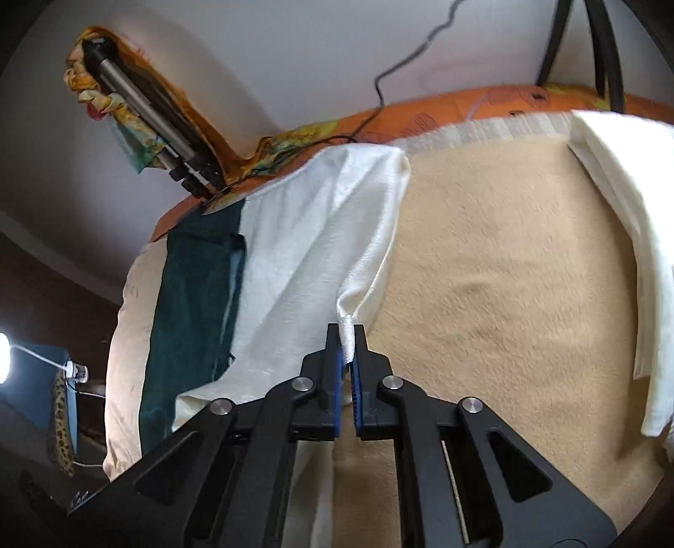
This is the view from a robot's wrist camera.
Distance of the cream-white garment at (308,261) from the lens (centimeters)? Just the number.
16.8

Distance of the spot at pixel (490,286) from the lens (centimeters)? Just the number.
11.6

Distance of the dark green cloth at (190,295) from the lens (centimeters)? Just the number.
23.9

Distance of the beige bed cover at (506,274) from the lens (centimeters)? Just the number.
11.4

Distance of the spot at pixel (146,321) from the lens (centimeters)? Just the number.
28.2

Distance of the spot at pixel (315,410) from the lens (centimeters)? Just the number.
6.8

